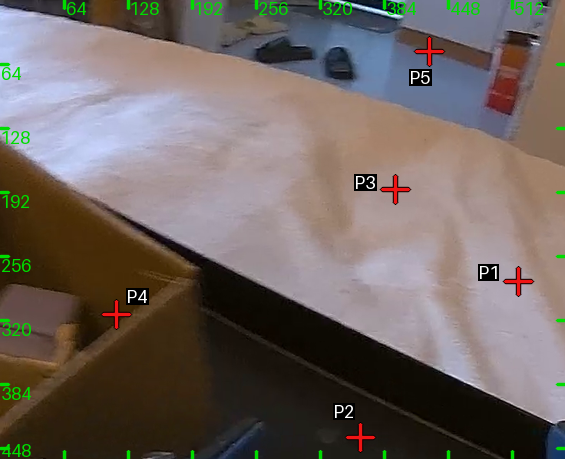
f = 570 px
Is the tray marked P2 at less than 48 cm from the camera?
Yes.
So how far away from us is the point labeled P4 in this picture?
Looks like 23.1 cm.
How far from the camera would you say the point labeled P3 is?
It's 48.2 cm away.
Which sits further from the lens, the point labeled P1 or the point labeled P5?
That's the point labeled P5.
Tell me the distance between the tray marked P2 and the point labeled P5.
Estimated: 273.4 cm.
